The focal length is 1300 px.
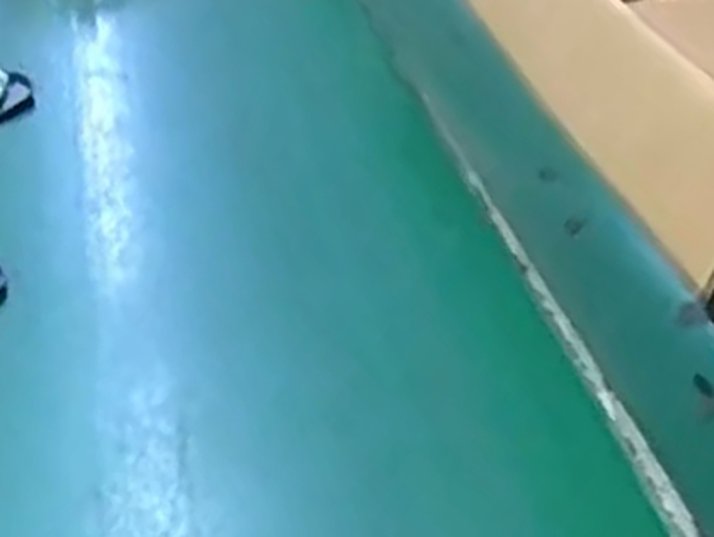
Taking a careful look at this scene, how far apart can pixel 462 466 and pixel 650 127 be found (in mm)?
233

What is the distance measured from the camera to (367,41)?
769 mm

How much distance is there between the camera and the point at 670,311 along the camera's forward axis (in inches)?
19.80

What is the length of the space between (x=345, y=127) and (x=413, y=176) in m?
0.064

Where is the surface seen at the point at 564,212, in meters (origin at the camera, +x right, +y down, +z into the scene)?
(0.094, -0.025, 0.590)

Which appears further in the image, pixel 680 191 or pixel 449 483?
pixel 680 191

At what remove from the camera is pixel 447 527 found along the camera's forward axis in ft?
1.397

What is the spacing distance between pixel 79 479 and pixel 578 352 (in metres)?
0.188

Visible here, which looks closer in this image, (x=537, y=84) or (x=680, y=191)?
(x=680, y=191)

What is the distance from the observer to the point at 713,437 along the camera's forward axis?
44.0 centimetres

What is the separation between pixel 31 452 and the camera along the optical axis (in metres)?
0.460

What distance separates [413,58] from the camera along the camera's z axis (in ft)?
2.472

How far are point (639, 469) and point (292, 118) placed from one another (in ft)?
1.055

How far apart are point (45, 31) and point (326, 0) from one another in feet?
0.590

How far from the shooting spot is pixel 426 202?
0.592 m

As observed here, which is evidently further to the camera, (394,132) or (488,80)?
(488,80)

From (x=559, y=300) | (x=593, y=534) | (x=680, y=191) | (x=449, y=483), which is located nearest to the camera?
(x=593, y=534)

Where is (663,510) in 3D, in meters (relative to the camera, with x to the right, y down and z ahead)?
(0.099, 0.078, 0.418)

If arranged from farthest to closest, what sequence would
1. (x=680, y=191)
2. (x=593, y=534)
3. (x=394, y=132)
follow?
(x=394, y=132), (x=680, y=191), (x=593, y=534)

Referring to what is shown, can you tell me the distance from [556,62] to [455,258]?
0.669 feet

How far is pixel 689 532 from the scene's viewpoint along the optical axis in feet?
1.335

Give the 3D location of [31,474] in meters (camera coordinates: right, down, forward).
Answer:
(-0.112, 0.071, 0.449)

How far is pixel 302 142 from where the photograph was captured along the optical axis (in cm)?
65.9
